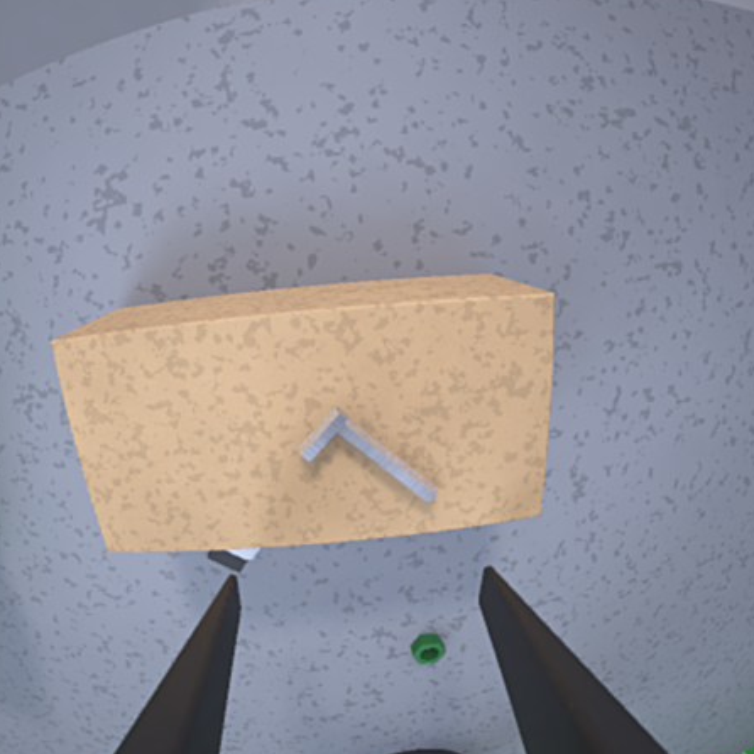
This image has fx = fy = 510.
(1) To get my fingers lined up with the box at 266,382, which way and how far do I move sideways? [cm] A rough figure will do.
Solution: left by 3
(2) how much left or right till im lined up with the nut at 428,653
[cm] A rough figure will do.
Solution: right by 5
(3) How far would the fingers have to move in a straight line to touch the hex key at 367,448? [cm] A rough figure will do. Digits only.
Solution: 4
(4) The surface at 702,644: lateral and vertical shift needed to align the TCP? [cm] A rough figure will do.
Solution: right by 27, down by 16
